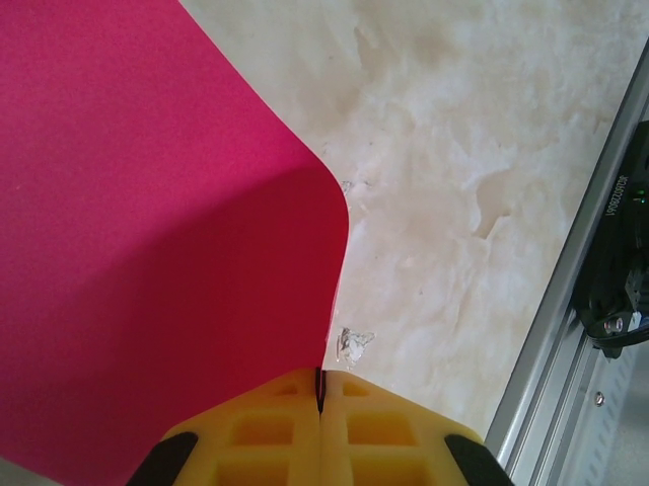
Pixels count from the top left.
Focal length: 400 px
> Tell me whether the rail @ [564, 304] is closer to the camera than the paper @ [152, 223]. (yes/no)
no
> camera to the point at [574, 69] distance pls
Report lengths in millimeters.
260 mm
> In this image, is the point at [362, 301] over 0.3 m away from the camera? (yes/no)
no
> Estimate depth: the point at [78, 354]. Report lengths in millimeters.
96 mm
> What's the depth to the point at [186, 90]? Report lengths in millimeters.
108 mm
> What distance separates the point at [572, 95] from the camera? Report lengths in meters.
0.257 m
